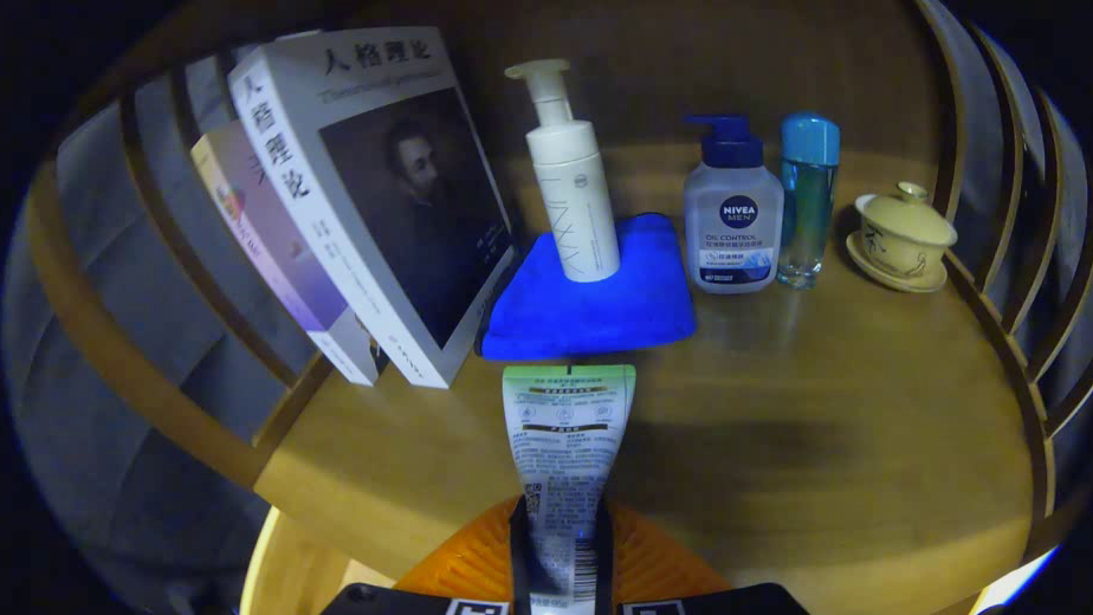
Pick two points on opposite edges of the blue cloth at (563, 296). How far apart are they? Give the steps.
Real size ≈ 13.0 cm
Endpoints: (492, 310), (682, 273)
Size in the image = √((682 − 492)² + (310 − 273)²) = 194 px
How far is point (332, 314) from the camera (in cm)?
22.4
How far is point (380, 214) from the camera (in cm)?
17.7
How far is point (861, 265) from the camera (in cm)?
22.5
